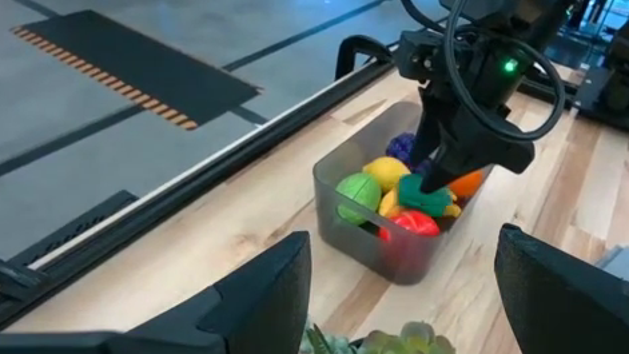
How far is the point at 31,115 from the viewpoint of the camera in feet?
6.822

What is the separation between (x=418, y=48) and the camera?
1.112ft

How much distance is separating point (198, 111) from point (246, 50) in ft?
2.453

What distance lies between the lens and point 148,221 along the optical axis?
0.452 metres

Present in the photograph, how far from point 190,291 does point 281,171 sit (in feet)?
0.611

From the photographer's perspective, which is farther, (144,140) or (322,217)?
(144,140)

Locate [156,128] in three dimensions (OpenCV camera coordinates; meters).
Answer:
(-0.707, -0.219, 2.046)

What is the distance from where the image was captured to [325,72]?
101.65 inches

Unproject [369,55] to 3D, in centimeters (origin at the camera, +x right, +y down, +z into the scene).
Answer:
(9.8, -21.5, 75.7)

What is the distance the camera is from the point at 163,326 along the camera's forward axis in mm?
64

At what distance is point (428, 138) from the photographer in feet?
1.442

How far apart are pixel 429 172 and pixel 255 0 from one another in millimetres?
3354

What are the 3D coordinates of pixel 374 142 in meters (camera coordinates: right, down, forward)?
(0.072, -0.041, 0.509)

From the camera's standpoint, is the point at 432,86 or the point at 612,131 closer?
the point at 432,86

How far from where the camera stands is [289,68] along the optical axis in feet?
8.453

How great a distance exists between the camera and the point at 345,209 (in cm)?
40.3

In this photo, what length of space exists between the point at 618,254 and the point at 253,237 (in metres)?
0.393

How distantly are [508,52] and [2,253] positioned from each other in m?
1.659

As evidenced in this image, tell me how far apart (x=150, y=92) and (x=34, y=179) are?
72.1cm

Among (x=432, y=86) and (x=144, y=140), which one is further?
(x=144, y=140)

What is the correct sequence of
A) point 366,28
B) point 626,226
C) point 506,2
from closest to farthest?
point 506,2
point 626,226
point 366,28

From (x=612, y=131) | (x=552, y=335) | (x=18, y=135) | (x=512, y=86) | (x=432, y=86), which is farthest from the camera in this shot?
(x=18, y=135)

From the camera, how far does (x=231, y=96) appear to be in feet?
7.524
